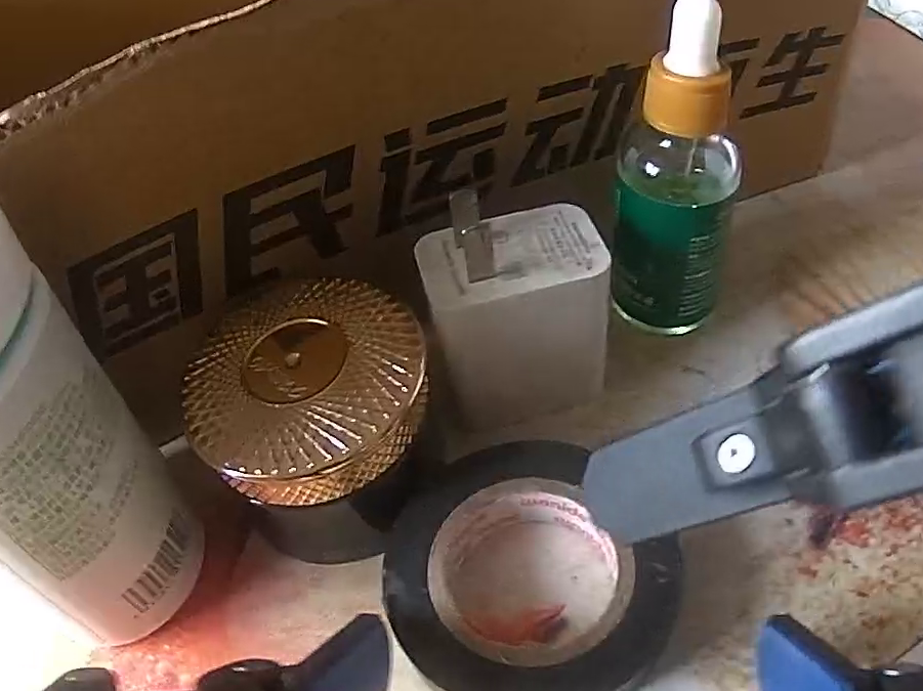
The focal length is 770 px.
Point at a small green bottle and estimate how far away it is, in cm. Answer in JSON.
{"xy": [678, 164], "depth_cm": 18.7}
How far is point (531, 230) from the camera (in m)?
0.187
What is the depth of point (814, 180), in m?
0.284
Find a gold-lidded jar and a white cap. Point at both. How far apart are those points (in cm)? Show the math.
Gold-lidded jar: at (308, 391), depth ≈ 16.2 cm
White cap: at (696, 22), depth ≈ 15.8 cm
Gap across the image ≈ 12.4 cm
Depth gap = 16.2 − 15.8 = 0.4 cm
Straight-line distance = √(gap across the image² + depth gap²) = √(12.4² + 0.4²) = 12.4 cm
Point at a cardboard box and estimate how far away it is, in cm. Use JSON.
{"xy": [251, 72], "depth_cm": 13.8}
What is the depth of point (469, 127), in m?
0.183
